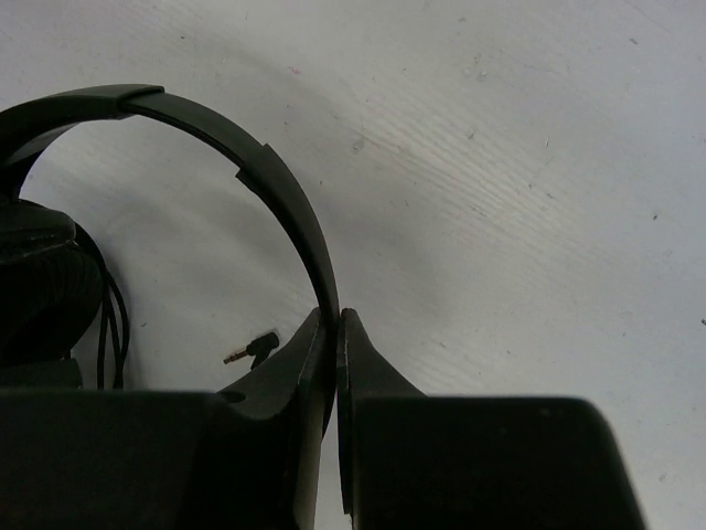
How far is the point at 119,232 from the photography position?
0.197 metres

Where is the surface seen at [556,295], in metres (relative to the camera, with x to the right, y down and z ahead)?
(0.087, 0.010, 0.184)

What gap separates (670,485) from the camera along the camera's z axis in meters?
0.196

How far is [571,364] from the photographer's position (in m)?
0.190

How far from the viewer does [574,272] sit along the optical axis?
0.182m

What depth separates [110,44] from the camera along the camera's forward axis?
0.181 meters

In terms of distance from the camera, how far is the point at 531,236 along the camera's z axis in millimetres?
181

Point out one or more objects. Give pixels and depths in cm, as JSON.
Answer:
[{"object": "headband", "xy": [277, 182], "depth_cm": 11.1}]

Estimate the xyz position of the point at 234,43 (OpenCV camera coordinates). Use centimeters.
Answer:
(-4.9, -9.4, 17.7)

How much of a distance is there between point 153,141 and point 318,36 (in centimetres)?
8.4

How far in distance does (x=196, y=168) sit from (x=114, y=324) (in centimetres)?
8.6

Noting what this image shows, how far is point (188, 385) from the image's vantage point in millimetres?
209

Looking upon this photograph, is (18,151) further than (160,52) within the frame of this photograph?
No

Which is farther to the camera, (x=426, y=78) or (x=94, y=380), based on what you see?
(x=94, y=380)

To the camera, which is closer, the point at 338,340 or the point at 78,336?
the point at 338,340

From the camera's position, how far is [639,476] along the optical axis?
0.645 ft

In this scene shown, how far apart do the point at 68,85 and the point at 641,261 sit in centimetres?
25.6
